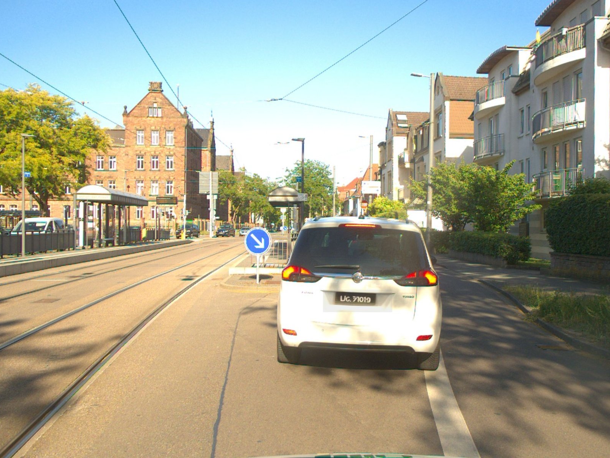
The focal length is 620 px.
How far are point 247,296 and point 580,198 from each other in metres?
10.0

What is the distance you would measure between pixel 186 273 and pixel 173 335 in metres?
11.2

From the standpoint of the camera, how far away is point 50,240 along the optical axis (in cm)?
2798

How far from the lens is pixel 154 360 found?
23.4ft

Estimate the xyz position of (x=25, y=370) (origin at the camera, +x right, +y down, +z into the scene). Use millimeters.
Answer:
(-2977, 1442, 6717)

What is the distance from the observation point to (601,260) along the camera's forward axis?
1608cm

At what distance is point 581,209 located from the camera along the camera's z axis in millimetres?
16833

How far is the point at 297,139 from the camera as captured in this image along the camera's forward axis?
25.3 meters

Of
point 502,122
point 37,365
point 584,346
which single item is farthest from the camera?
point 502,122

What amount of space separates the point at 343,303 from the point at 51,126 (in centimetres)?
5338

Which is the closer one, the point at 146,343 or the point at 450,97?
the point at 146,343

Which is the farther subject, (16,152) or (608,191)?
(16,152)

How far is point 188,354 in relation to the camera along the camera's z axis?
7.49 m

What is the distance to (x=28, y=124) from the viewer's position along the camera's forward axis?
53402 mm

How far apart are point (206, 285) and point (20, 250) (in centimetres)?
1271

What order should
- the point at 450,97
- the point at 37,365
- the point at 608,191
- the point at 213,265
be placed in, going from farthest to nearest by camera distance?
the point at 450,97
the point at 213,265
the point at 608,191
the point at 37,365

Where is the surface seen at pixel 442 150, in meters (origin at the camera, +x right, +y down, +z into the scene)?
(11.38, -6.18, 50.48)

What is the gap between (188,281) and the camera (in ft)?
56.8

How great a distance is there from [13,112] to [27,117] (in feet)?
5.26

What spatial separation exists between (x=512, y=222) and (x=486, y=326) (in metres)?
25.7

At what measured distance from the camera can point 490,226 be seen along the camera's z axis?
28711mm

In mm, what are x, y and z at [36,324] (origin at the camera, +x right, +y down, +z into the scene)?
(-4140, 1405, 9684)

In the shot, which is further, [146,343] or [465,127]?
[465,127]
